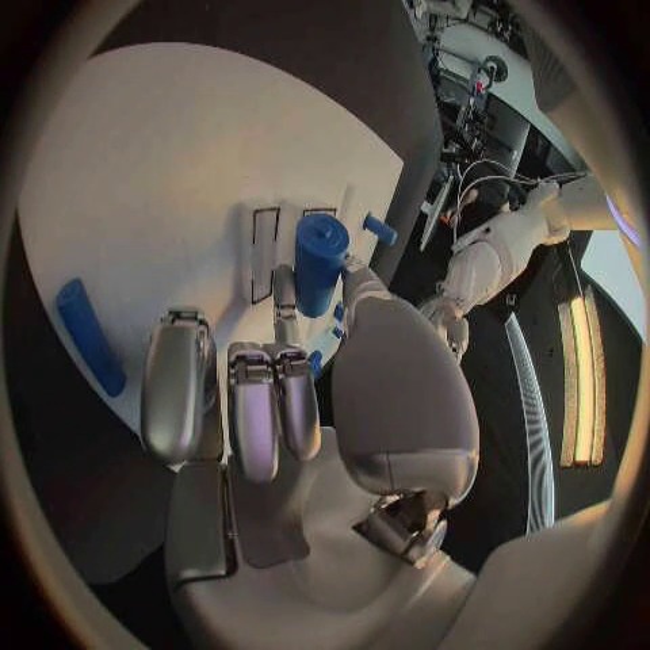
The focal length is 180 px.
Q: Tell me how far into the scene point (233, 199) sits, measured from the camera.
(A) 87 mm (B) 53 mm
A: (A)
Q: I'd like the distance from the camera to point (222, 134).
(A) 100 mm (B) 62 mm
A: (B)
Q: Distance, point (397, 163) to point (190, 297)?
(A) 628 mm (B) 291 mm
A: (B)
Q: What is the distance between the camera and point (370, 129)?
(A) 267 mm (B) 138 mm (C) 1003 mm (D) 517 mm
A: (B)
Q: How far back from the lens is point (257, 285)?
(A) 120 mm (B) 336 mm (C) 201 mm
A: (A)
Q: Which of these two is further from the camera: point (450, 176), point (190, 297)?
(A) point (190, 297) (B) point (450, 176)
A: (B)
